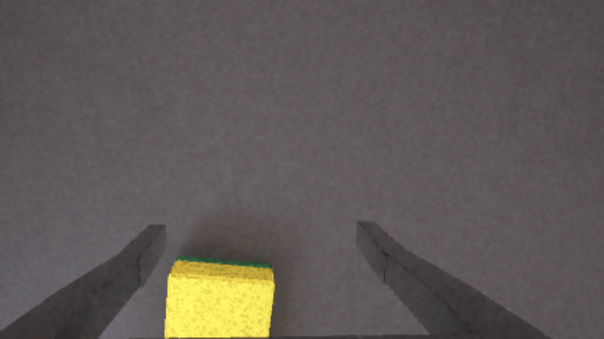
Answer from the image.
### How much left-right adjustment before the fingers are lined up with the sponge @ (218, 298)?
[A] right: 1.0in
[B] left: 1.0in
[B] left: 1.0in

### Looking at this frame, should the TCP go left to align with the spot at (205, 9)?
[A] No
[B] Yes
[B] Yes

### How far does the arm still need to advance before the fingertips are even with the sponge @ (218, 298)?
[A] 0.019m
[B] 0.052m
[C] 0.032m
[B] 0.052m

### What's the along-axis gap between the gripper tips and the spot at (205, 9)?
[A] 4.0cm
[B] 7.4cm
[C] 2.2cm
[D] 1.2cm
[B] 7.4cm

